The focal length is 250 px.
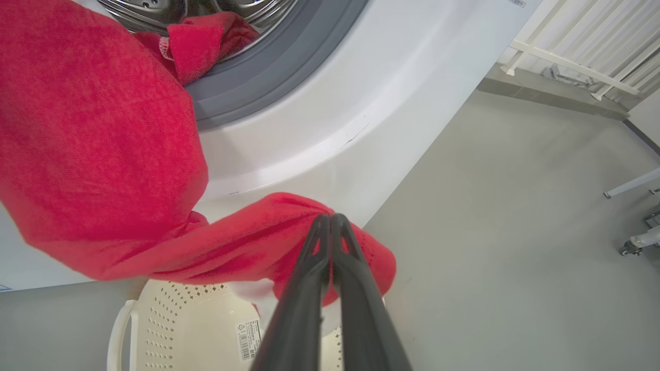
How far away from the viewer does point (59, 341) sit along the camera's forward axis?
0.308 meters

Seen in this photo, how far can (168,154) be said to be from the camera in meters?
0.163

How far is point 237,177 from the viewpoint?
264 millimetres

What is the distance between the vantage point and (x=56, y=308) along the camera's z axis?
0.327m

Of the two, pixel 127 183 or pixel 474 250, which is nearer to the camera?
pixel 127 183

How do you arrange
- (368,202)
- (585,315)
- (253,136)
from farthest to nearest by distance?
1. (585,315)
2. (368,202)
3. (253,136)

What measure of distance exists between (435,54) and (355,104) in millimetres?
77

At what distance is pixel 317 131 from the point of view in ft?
0.805

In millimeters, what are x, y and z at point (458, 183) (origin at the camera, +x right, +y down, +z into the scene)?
(387, 11, 756)

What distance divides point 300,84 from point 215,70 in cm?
8.8

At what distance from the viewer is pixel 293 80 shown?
0.192 meters

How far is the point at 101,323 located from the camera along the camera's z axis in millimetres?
334

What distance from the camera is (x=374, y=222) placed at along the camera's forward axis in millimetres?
578

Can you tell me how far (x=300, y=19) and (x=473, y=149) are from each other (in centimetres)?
88.4

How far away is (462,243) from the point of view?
2.017 feet

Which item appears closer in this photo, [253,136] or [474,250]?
[253,136]

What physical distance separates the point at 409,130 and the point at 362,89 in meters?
0.072

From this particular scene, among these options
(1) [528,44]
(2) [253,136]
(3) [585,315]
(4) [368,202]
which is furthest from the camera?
(1) [528,44]

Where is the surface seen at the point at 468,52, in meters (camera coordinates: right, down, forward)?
(0.111, -0.102, 0.197)

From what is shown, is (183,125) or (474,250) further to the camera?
(474,250)

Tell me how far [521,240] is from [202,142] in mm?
815

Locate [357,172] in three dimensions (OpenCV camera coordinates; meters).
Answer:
(0.032, -0.008, 0.297)

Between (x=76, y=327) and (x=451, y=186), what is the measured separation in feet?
2.764
